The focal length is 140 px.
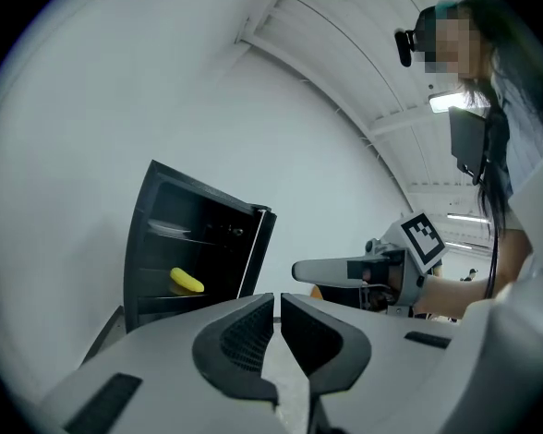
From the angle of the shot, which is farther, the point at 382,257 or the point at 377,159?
the point at 377,159

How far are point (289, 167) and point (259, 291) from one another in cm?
118.3

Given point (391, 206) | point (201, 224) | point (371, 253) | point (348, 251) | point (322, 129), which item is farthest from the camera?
point (391, 206)

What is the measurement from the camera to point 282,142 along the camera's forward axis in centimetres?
120.4

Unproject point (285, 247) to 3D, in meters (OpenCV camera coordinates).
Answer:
(0.133, 0.291, 1.280)

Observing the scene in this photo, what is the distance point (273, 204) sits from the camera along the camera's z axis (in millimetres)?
1208

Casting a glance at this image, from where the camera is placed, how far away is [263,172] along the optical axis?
1.154 m

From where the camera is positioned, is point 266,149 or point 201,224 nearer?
point 201,224

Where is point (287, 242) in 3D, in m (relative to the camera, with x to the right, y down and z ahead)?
(0.151, 0.239, 1.284)

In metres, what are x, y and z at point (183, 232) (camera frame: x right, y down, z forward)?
(-0.331, 0.054, 0.476)

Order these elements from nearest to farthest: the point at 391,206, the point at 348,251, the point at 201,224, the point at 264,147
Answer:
1. the point at 201,224
2. the point at 264,147
3. the point at 348,251
4. the point at 391,206

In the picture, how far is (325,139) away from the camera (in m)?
1.404

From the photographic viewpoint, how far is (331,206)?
148.8 cm

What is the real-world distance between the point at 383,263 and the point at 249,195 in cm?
106.4

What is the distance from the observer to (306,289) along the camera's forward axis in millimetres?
1422

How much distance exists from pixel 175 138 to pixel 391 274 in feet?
4.258

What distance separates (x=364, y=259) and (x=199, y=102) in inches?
55.64

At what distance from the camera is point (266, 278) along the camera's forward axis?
121.9 cm

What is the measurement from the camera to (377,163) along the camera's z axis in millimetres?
1885

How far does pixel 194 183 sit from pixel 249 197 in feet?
2.609

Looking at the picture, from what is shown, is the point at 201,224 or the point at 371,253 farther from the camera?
the point at 201,224

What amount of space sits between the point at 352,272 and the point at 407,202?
4039mm

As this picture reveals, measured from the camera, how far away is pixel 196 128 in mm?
911
